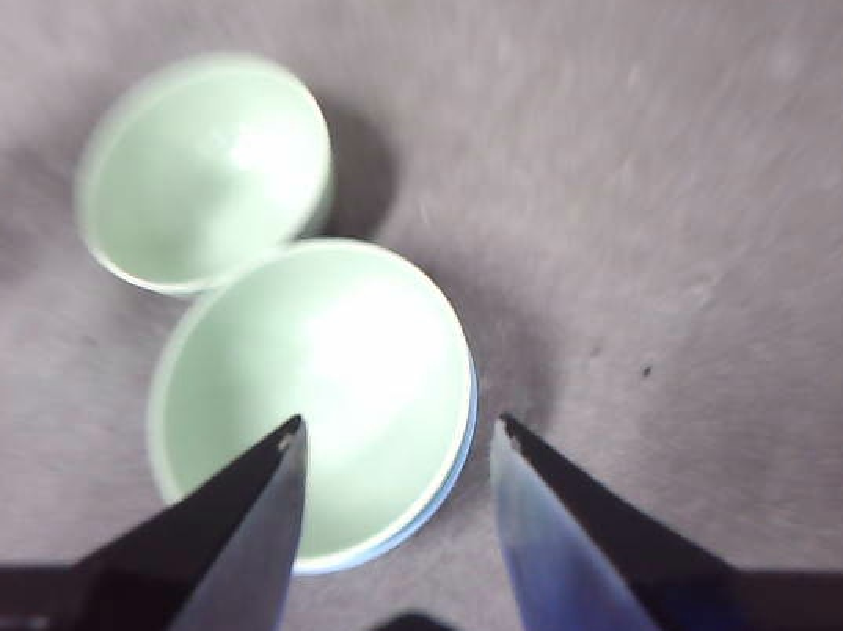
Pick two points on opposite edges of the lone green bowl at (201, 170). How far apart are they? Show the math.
Actual size ≈ 13.4 cm
Opposite edges: (83, 239), (316, 102)
Size in the image = √((316 - 83)² + (239 - 102)²) = 270 px
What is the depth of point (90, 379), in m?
0.390
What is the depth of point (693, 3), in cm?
39.2
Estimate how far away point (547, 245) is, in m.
0.358
